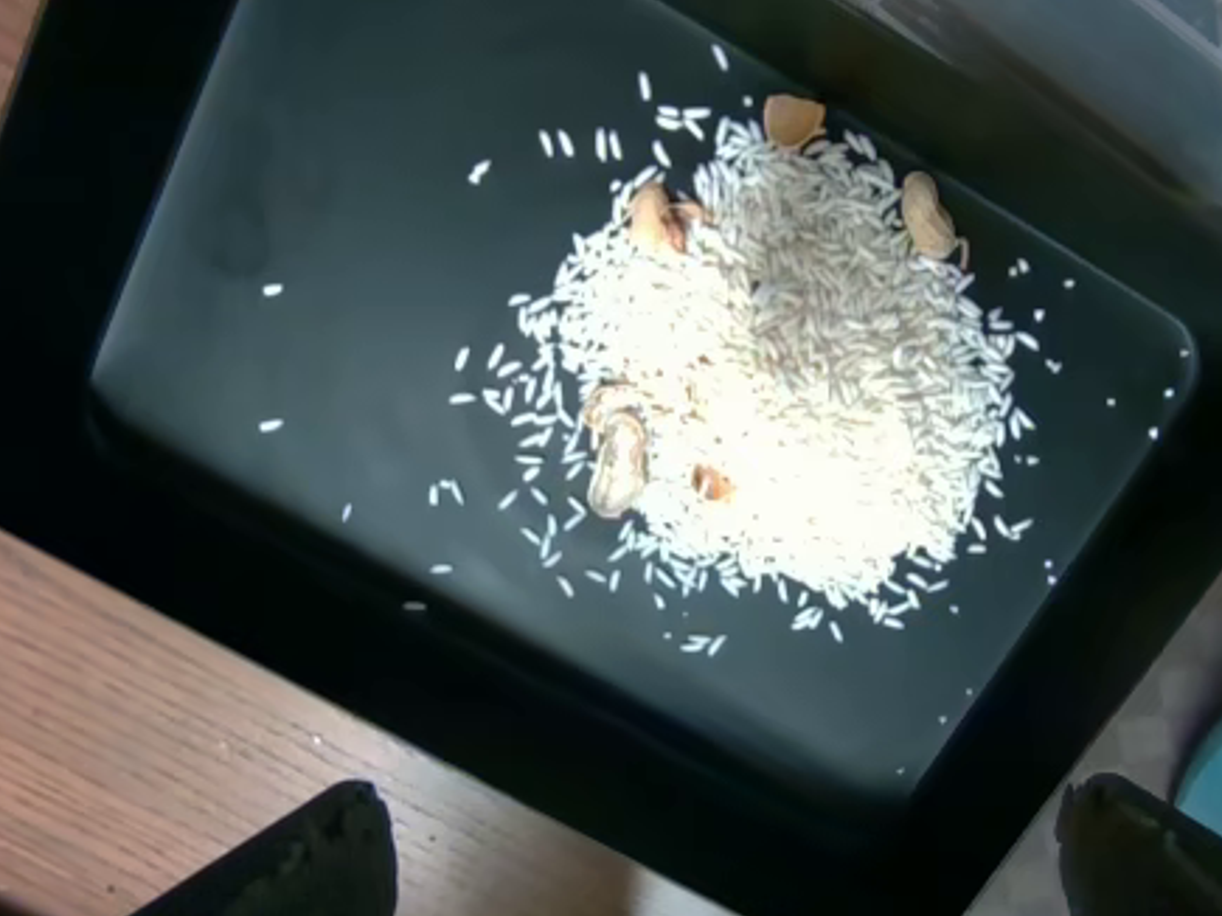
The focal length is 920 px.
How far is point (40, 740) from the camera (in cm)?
26.1
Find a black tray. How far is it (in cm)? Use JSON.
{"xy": [821, 774], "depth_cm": 25.5}
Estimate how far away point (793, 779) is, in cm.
25.6
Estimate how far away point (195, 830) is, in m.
0.266
